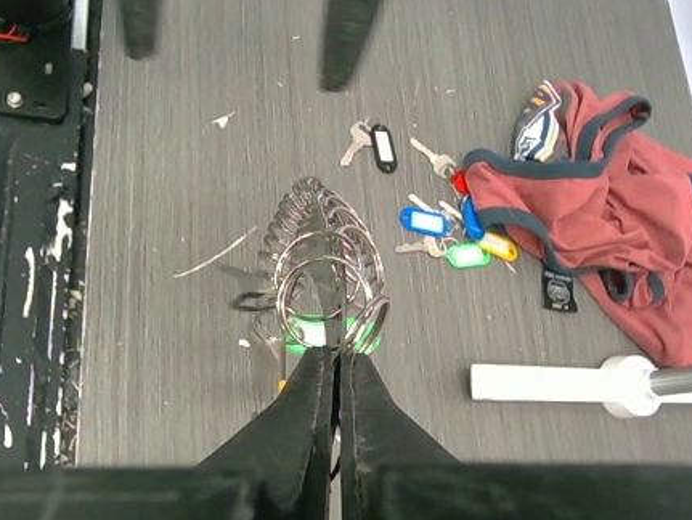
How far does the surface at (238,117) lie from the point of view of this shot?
about 53.9 cm
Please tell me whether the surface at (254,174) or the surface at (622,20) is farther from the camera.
the surface at (622,20)
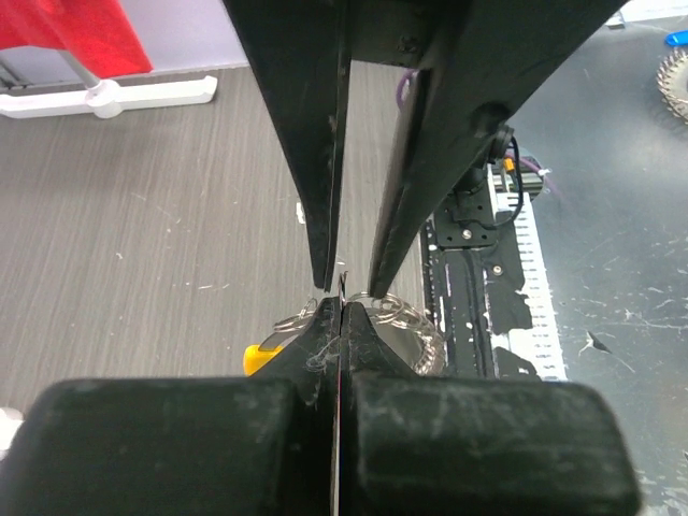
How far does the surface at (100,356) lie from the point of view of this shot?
about 50.0 cm
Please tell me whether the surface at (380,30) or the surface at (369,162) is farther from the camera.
the surface at (369,162)
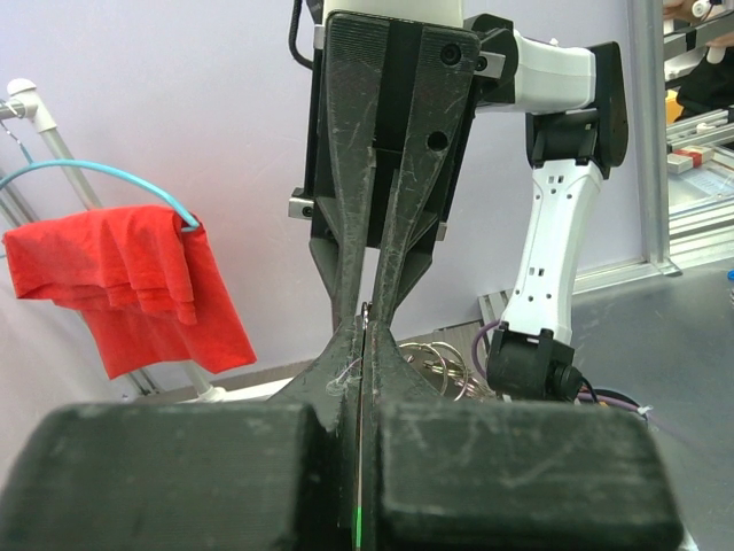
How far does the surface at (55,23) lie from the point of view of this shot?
about 63.4 cm
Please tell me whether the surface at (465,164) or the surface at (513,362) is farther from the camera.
the surface at (465,164)
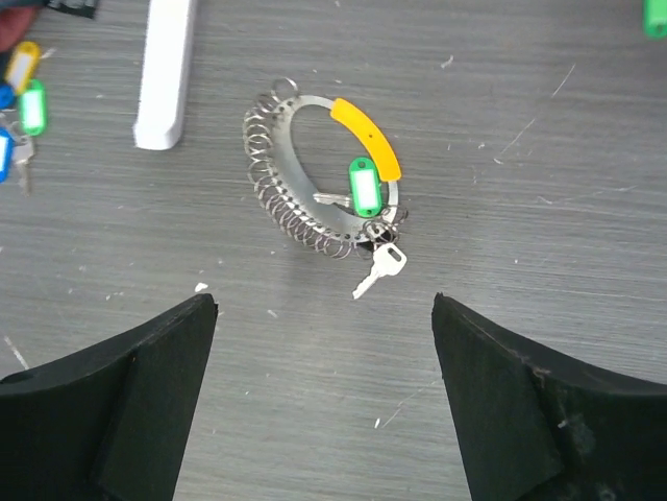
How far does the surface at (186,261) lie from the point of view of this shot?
about 34.4 cm
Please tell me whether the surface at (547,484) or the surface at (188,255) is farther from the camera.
the surface at (188,255)
